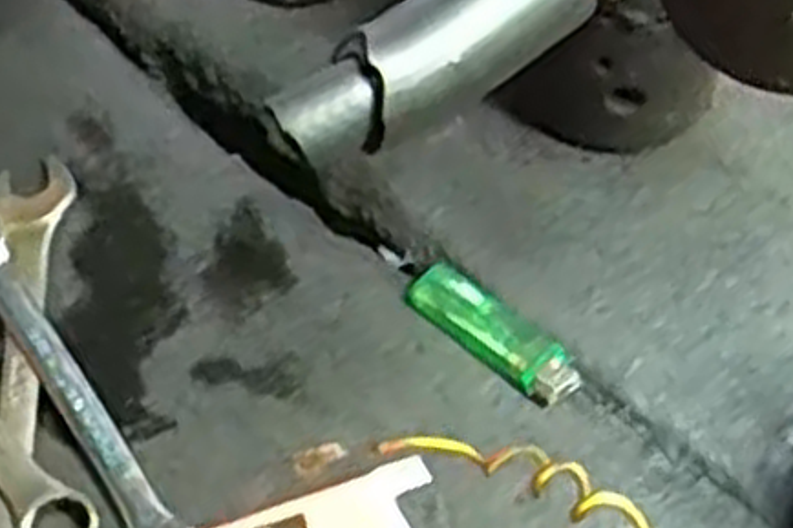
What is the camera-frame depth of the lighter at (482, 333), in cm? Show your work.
Opposite edges: (417, 274), (573, 393)
True span across the line of sight ≈ 8.0 cm
Span in the image = √((573 − 417)² + (393 − 274)²) = 196 px
Focal length ≈ 1320 px
Depth = focal length × true span / span in the image = 1320 × 8.0 / 196 = 53.9 cm
